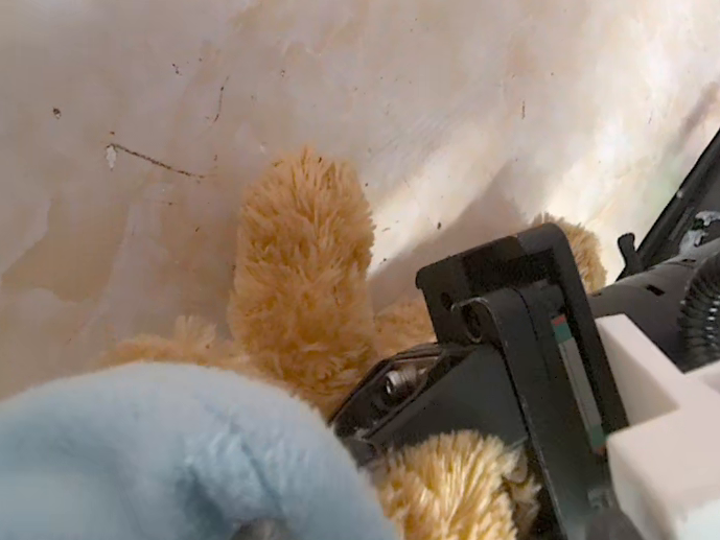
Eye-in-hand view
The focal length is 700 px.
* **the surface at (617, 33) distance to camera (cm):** 41
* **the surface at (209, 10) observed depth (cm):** 25
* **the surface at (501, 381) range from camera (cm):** 16
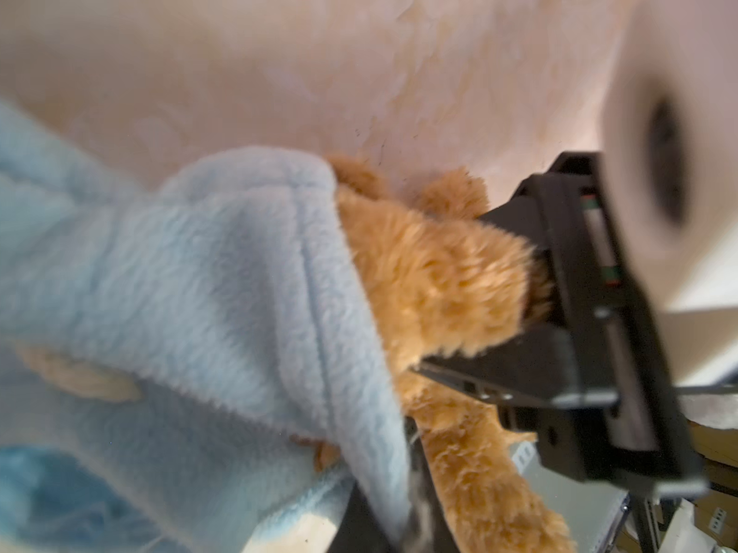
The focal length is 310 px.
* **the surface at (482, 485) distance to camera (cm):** 12
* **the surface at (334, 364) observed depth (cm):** 7
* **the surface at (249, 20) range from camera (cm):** 15
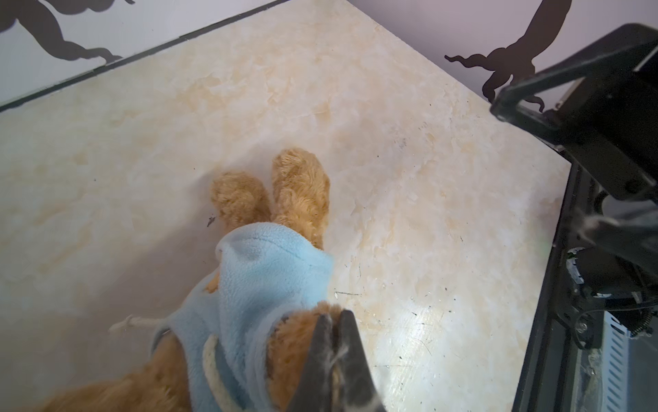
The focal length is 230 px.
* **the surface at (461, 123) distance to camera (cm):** 47
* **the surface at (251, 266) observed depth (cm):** 15
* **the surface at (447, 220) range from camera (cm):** 36
